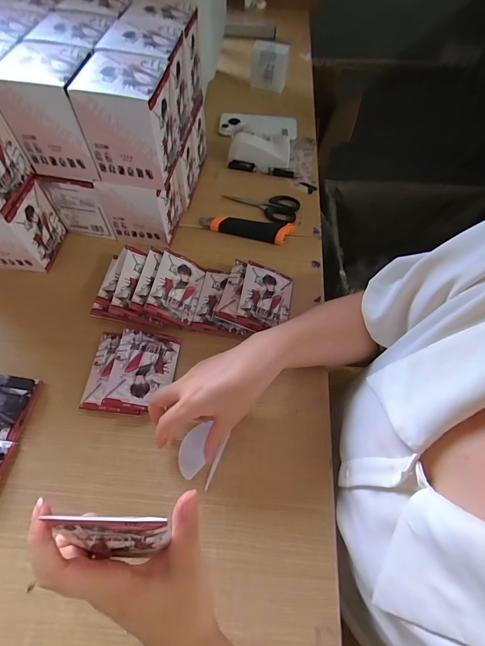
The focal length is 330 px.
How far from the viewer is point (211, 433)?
0.355 metres

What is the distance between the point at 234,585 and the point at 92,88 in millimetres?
515

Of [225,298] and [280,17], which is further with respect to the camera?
[280,17]

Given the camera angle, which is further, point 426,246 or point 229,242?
point 426,246

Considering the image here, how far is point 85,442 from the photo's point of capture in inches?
15.04

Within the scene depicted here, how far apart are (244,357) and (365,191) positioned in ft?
3.158

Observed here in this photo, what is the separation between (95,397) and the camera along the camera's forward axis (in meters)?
0.398

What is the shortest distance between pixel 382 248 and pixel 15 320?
114.3cm

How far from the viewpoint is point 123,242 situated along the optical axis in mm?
528

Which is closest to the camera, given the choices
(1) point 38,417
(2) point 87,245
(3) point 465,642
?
(3) point 465,642

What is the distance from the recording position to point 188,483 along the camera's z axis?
364mm

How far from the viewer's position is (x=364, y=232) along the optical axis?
1171 millimetres

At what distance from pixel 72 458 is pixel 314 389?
0.970 feet

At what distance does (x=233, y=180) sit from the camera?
0.612 meters

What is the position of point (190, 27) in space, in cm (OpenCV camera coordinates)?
(-7.0, -39.7, 44.5)

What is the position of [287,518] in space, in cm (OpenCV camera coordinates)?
(4.8, 20.8, 35.3)

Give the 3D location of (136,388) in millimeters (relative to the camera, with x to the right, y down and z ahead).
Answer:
(-126, 79, 395)

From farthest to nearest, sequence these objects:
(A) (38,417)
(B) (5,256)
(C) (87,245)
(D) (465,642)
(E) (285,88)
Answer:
(E) (285,88) > (C) (87,245) > (B) (5,256) > (A) (38,417) > (D) (465,642)

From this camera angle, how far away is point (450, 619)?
20.9cm

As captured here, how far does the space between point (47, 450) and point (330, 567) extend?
0.328 meters

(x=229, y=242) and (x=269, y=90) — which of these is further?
(x=269, y=90)

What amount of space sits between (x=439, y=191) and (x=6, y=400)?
1287 millimetres

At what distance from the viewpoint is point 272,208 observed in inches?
22.48
